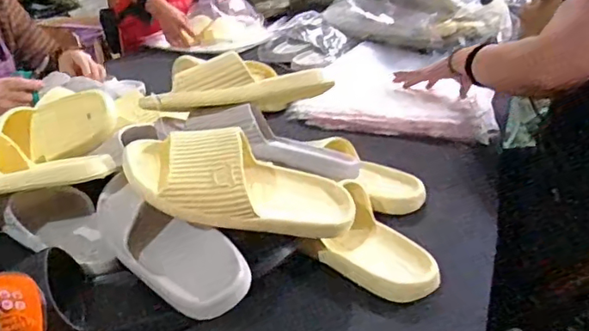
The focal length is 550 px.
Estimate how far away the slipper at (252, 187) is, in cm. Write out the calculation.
Opposite edges: (122, 169), (351, 196)
Physical size parallel to the image plane ≈ 24.8 cm
Size in pixels = √((351 - 122)² + (196 - 169)²) = 231 px
Depth = focal length × physical size / size in pixels = 550 × 24.8 / 231 = 59.0 cm
